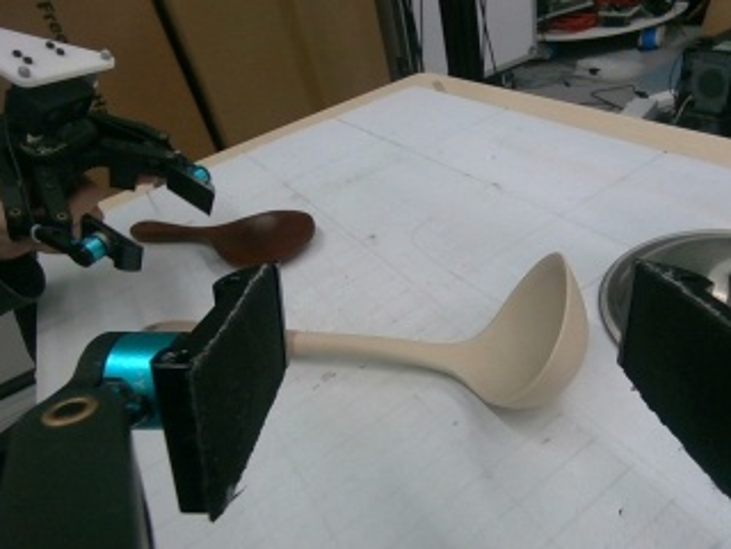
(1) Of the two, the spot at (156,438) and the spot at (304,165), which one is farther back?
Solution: spot at (304,165)
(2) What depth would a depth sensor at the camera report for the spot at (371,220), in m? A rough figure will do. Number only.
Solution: 0.43
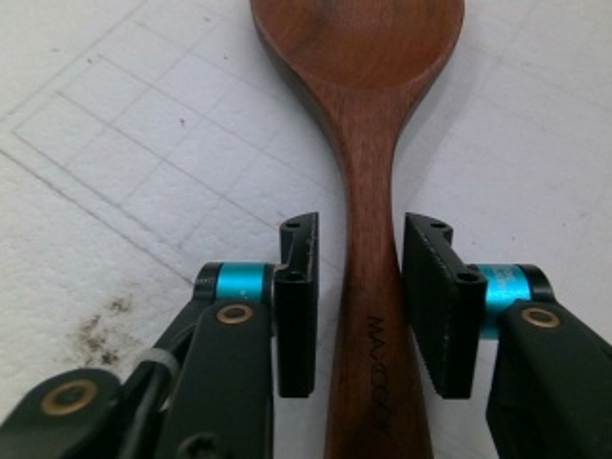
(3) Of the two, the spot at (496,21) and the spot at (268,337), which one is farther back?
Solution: spot at (496,21)
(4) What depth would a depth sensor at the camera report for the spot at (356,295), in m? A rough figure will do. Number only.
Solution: 0.09
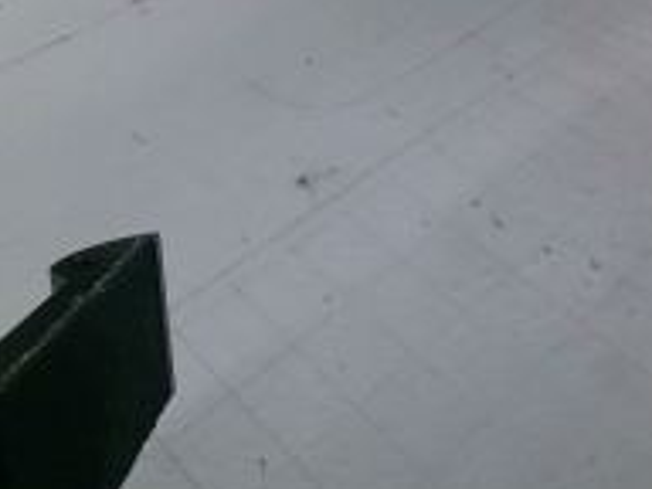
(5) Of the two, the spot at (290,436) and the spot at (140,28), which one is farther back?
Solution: spot at (140,28)
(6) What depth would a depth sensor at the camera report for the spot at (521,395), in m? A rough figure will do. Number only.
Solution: 0.18
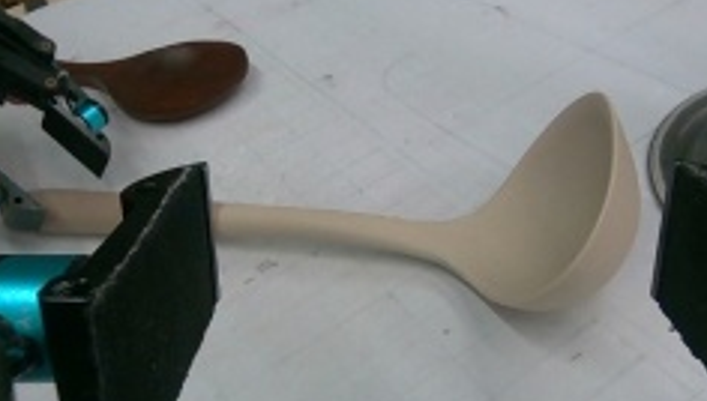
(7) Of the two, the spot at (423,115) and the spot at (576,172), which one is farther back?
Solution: spot at (423,115)
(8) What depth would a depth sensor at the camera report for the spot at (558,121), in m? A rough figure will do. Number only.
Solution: 0.25
